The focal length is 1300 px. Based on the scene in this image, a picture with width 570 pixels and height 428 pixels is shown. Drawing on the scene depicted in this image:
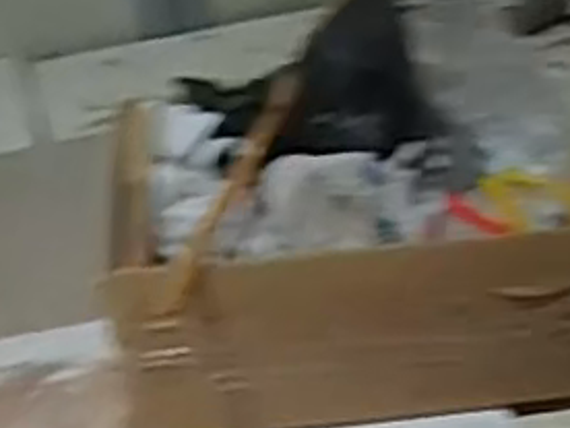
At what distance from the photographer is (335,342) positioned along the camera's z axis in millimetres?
797

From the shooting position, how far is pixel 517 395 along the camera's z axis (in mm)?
820

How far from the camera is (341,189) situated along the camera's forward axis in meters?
0.846

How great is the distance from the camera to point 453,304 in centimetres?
79.6

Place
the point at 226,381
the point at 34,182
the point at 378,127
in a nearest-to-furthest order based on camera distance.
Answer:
the point at 226,381, the point at 378,127, the point at 34,182

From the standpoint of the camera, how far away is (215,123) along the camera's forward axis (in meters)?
0.901

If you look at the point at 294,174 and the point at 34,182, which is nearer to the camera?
the point at 294,174

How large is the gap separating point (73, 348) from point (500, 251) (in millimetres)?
327

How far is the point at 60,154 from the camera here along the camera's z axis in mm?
1216

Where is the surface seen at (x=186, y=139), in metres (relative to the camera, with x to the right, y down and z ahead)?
(-0.066, -0.050, 0.884)

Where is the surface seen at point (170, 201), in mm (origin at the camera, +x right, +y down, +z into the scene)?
(-74, -8, 849)

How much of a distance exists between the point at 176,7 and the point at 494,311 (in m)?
0.786

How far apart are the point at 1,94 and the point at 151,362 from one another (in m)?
0.622

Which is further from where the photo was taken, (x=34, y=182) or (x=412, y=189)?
(x=34, y=182)

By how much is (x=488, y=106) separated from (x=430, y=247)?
0.454ft

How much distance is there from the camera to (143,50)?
1.361 metres

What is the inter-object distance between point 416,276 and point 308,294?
6.7cm

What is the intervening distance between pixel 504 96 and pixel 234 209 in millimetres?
200

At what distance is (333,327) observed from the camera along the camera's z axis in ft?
2.607

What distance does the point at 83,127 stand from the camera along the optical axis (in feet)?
4.111

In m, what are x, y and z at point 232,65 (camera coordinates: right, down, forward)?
(-0.053, -0.151, 1.334)

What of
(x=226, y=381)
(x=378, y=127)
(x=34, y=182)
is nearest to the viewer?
(x=226, y=381)

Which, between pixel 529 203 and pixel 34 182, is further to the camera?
pixel 34 182
